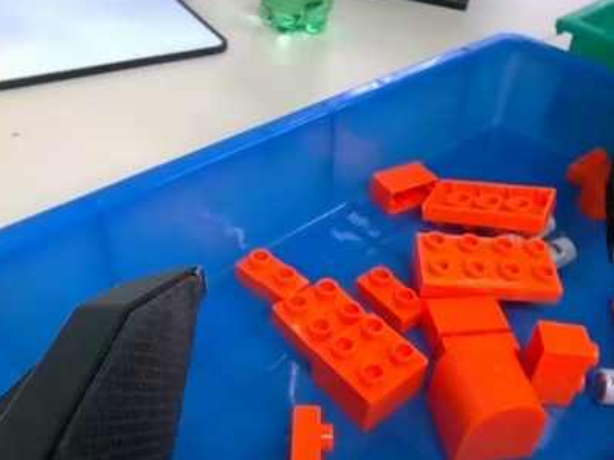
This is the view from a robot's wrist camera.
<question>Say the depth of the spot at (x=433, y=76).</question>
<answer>Roughly 32.5 cm</answer>
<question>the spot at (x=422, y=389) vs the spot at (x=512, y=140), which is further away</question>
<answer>The spot at (x=512, y=140)</answer>
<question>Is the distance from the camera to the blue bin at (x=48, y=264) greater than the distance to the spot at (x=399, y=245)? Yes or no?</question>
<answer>No</answer>
